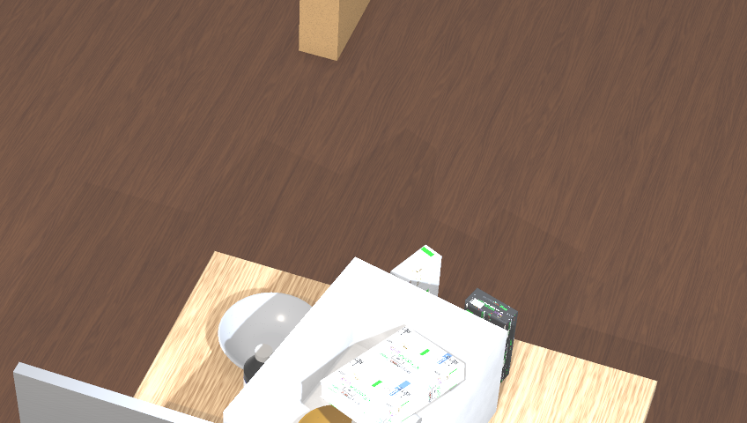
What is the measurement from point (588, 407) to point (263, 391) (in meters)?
0.601

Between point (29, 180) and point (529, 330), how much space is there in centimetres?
129.2

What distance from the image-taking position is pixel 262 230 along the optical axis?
4.713 m

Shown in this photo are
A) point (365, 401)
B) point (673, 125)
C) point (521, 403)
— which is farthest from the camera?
point (673, 125)

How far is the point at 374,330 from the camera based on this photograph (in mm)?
3437

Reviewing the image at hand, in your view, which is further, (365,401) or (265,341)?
(265,341)

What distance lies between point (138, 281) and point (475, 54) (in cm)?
117.5

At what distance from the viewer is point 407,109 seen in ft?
16.486

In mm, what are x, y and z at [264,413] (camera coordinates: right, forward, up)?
(-182, 3255, -339)

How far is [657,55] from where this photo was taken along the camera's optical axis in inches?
205.06

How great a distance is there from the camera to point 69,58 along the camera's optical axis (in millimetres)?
5104

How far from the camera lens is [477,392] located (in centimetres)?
324.3

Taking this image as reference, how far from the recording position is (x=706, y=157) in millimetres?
4951

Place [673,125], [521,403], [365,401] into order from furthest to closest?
[673,125] > [521,403] > [365,401]

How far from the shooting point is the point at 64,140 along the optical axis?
4.895 m

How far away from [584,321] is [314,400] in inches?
51.32

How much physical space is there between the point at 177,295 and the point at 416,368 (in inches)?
56.15

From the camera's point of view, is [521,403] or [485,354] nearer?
[485,354]

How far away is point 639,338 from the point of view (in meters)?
4.527

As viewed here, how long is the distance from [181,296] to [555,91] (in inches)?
46.87

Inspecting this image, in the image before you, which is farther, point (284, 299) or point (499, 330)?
point (284, 299)

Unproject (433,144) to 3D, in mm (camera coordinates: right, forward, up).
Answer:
(153, 4942, 171)

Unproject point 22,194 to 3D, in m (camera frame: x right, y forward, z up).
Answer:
(-0.860, 4.762, 0.042)
